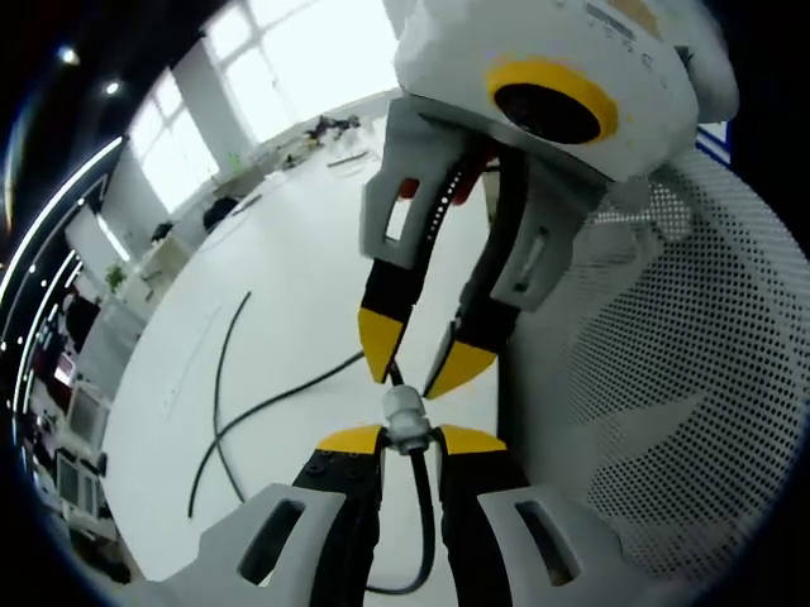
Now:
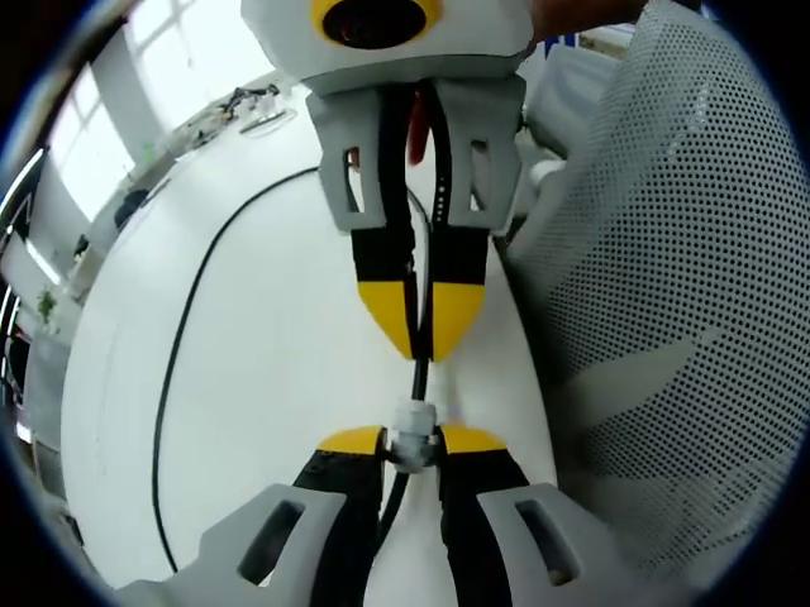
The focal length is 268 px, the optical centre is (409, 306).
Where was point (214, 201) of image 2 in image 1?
[307, 230]
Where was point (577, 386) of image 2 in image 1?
[519, 389]
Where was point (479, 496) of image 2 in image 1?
on the gripper
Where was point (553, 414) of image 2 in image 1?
[503, 405]
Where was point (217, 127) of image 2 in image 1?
[304, 152]
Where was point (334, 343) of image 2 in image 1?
hidden
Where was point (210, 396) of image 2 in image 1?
[297, 364]
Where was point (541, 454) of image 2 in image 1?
[485, 425]
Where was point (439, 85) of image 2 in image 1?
moved
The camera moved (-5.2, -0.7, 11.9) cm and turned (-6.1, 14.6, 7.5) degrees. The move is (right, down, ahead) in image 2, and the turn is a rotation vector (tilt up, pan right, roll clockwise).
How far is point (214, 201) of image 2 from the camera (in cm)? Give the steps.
Same point in image 1: (307, 230)
Lens distortion: too large to triangulate
Depth by eye ≈ 35.2 cm
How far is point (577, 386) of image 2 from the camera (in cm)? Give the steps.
Same point in image 1: (519, 389)
Lens distortion: too large to triangulate
Depth by eye ≈ 13.2 cm
